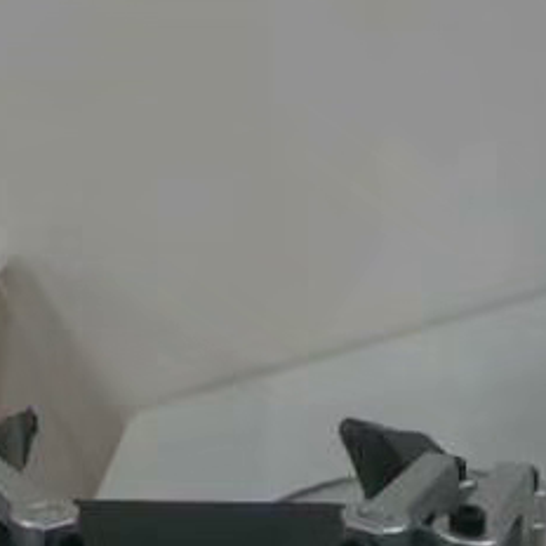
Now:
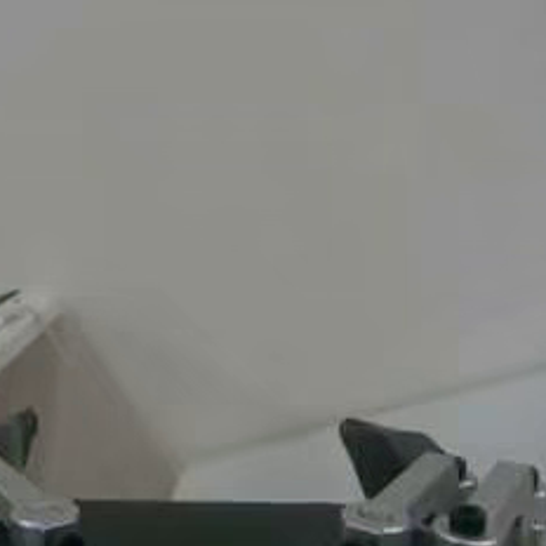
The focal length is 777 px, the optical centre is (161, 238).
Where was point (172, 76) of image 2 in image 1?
[117, 26]
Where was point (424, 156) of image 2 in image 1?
[362, 106]
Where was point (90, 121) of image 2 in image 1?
[36, 71]
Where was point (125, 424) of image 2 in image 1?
[75, 372]
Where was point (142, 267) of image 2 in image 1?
[89, 216]
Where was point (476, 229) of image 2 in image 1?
[412, 177]
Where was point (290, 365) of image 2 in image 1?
[234, 312]
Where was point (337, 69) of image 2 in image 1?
[278, 19]
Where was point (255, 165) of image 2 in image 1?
[199, 115]
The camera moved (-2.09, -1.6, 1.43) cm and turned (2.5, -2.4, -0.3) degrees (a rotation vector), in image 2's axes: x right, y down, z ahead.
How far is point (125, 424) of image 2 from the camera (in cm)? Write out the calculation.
In image 1: (75, 372)
Lens distortion: small
Without the rotation = (75, 372) rotated by (-2.5, 2.4, 0.3) degrees = (106, 406)
Parallax in x = 106 - 125 = -19 px
Pixels from centre = 106 - 161 = -55 px
Depth = (focal length × move right - pixels from centre × move ahead) / parallax = (777 × (-2.09) - (-55) × 1.43) / (-19) = (-1623.93 - (-78.65)) / (-19) = -1545.28 / (-19) = 81.3 cm
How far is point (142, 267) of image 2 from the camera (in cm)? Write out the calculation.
In image 1: (89, 216)
Lens distortion: small
Without the rotation = (89, 216) rotated by (-2.5, 2.4, 0.3) degrees = (122, 250)
Parallax in x = 122 - 142 = -20 px
Pixels from centre = 122 - 161 = -39 px
Depth = (focal length × move right - pixels from centre × move ahead) / parallax = (777 × (-2.09) - (-39) × 1.43) / (-20) = (-1623.93 - (-55.77)) / (-20) = -1568.16 / (-20) = 78.4 cm
